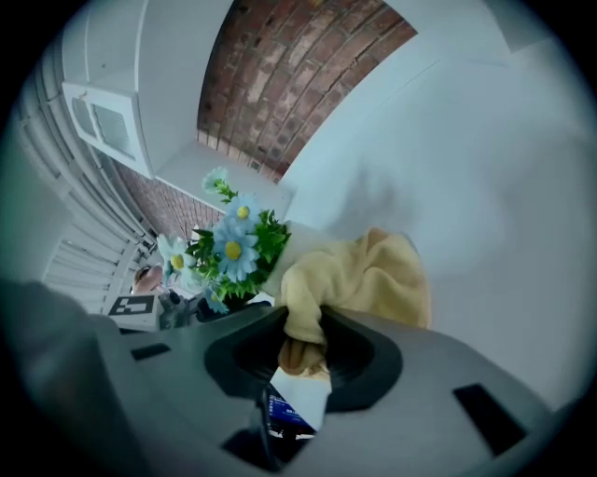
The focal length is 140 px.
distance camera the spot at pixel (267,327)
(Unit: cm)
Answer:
About 7.3 cm
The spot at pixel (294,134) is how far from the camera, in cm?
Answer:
About 46.7 cm
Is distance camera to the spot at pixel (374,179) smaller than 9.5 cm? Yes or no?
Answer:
No
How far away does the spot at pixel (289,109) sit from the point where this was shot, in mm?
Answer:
About 388 mm
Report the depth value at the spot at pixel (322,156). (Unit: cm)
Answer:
About 45.1 cm
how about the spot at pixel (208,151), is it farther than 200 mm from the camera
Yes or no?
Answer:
Yes
